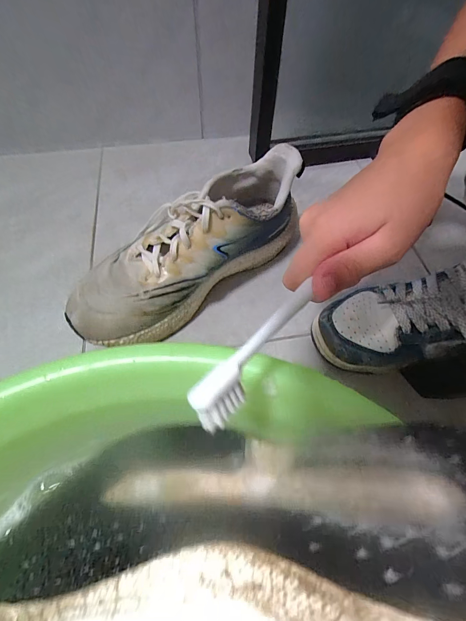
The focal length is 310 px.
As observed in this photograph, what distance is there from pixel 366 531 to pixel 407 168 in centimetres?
17.1

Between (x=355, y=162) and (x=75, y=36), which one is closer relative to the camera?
(x=75, y=36)

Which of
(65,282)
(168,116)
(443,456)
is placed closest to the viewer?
(443,456)

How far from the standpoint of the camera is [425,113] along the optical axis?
0.179m

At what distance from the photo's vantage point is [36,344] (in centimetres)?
32.0

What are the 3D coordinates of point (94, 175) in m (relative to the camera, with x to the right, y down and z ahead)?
(-0.210, -0.205, 0.467)

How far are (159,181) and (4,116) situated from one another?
264 mm

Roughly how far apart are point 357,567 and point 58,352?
1.040 ft

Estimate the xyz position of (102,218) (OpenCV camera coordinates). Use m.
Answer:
(-0.179, -0.126, 0.422)

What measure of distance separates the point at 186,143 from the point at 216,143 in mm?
49

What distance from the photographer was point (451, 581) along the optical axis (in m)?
0.075

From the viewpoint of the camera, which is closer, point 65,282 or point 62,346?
point 62,346

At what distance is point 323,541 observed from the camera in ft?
0.302

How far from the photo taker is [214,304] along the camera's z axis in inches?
13.67

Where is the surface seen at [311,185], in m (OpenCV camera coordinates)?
(0.118, -0.187, 0.461)

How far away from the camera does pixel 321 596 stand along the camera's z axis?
0.266 feet

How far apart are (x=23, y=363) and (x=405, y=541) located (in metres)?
0.342

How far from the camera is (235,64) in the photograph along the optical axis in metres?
0.493

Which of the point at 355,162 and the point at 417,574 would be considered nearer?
the point at 417,574

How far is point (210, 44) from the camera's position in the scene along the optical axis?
1.416 feet

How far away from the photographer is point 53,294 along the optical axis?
34.8cm

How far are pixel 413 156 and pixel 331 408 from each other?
14.4 cm

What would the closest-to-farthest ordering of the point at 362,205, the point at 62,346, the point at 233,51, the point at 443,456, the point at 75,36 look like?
the point at 443,456, the point at 362,205, the point at 62,346, the point at 75,36, the point at 233,51
